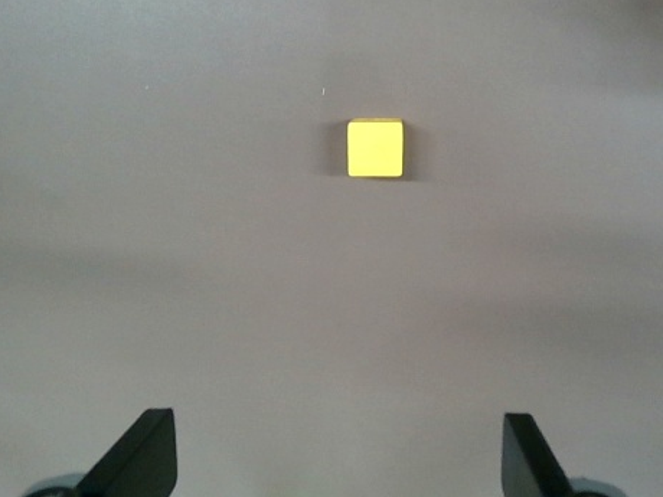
(1) wrist cam: the block seen at column 375, row 139 above or below the jaws' center line, how far
Solution: 9.6 cm up
(2) What's the camera's distance to the block seen at column 375, row 139?
Solution: 49.9 cm
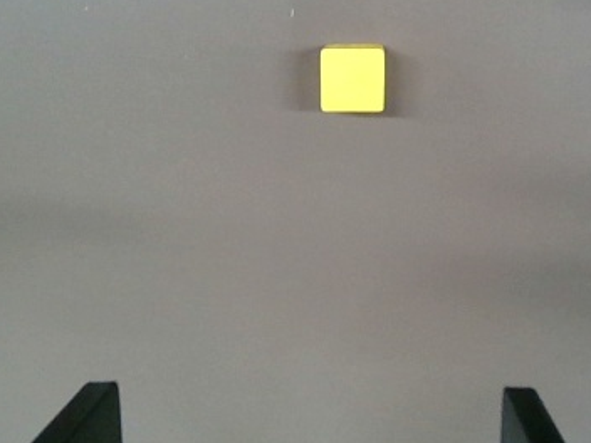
(3) wrist cam: the block seen at column 350, row 67 above or below the jaws' center line, how far
Solution: 9.6 cm up
(4) What's the camera's distance to the block seen at column 350, row 67?
Solution: 49.9 cm
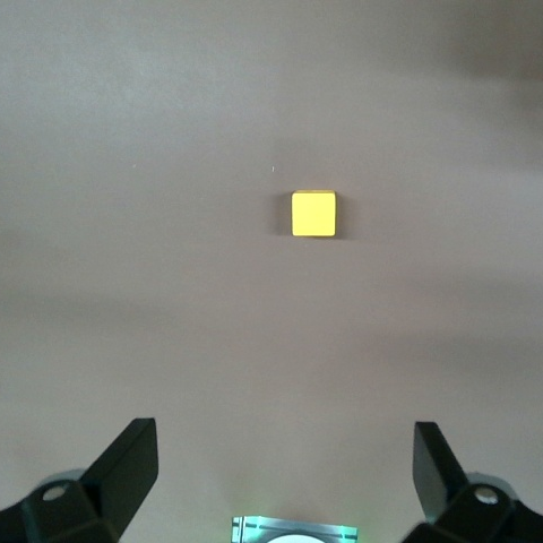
(5) wrist cam: the block seen at column 313, row 206 above or below the jaws' center line, how far
Solution: 9.6 cm up
(6) What's the camera's distance to the block seen at column 313, row 206?
Solution: 49.9 cm
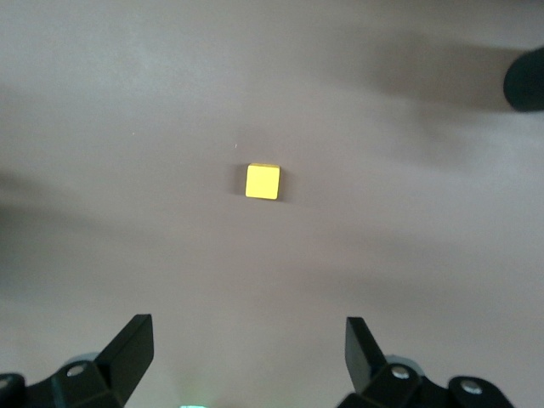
(7) wrist cam: the block seen at column 263, row 176 above or below the jaws' center line, how far
Solution: 6.4 cm up
(8) What's the camera's distance to the block seen at column 263, row 176?
Solution: 50.8 cm
